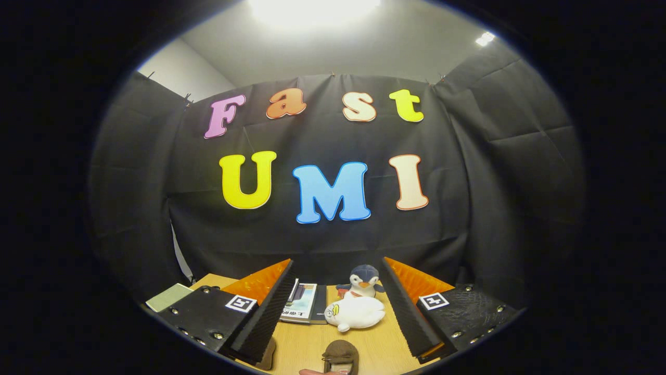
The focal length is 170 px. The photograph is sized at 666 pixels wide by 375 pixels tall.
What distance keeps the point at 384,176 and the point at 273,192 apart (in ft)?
1.808

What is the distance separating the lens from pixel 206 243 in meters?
0.752

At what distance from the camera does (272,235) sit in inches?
30.70

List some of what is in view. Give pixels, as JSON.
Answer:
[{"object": "desk", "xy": [374, 347]}, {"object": "wooden tabletop", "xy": [307, 347]}]

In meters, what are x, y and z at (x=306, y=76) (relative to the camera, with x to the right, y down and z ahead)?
(-0.220, -0.920, 0.889)

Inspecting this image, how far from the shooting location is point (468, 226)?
75.7 centimetres

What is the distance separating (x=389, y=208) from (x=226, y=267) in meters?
0.979

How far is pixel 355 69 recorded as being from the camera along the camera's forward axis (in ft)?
4.611

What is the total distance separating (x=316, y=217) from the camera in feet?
2.583

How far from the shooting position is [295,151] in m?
0.819

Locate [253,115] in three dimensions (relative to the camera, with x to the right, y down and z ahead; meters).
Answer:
(-0.508, -0.543, 0.834)

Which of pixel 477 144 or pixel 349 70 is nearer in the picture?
pixel 477 144

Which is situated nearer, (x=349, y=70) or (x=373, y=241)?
(x=373, y=241)

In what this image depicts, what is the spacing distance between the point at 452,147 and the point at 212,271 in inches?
66.29

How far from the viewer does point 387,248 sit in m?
0.769

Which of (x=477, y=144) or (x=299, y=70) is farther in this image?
(x=299, y=70)

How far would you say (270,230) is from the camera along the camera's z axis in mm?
781

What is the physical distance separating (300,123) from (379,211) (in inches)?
26.29
